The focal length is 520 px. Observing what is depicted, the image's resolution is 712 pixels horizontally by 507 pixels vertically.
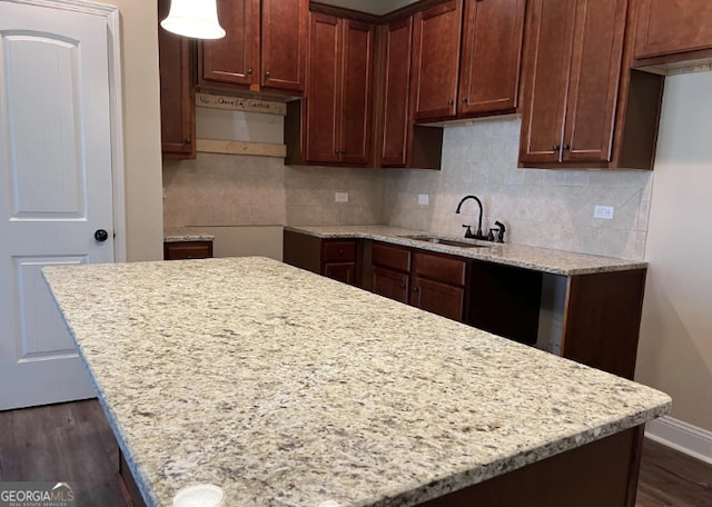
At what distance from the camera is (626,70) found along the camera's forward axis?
2.58 meters

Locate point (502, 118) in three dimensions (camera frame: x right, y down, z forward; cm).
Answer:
(98, -91, 347)

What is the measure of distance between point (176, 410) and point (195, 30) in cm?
169

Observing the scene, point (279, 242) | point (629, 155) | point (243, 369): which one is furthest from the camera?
point (279, 242)

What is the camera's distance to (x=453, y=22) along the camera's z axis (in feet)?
11.7

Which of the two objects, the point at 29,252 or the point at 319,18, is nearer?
the point at 29,252

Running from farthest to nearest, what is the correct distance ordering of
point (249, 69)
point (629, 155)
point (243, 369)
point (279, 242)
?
point (279, 242)
point (249, 69)
point (629, 155)
point (243, 369)

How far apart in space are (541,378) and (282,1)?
11.4ft

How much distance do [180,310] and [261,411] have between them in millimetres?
696

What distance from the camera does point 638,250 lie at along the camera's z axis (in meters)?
2.88

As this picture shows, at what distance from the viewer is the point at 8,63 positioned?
8.73 feet

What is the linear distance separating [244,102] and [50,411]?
251cm

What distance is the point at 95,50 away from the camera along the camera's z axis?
9.29 ft

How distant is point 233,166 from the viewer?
4.10 metres

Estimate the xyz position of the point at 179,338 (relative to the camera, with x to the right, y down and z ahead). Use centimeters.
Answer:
(-40, 19, 117)

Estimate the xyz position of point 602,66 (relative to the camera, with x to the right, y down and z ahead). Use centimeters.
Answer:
(128, -98, 268)

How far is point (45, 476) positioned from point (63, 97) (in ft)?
6.29

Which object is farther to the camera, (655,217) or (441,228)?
(441,228)

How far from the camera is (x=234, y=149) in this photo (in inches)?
160

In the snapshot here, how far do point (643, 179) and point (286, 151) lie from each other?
263cm

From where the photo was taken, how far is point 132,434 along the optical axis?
0.73 metres

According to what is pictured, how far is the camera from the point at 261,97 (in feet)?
13.3

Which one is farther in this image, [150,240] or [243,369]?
[150,240]
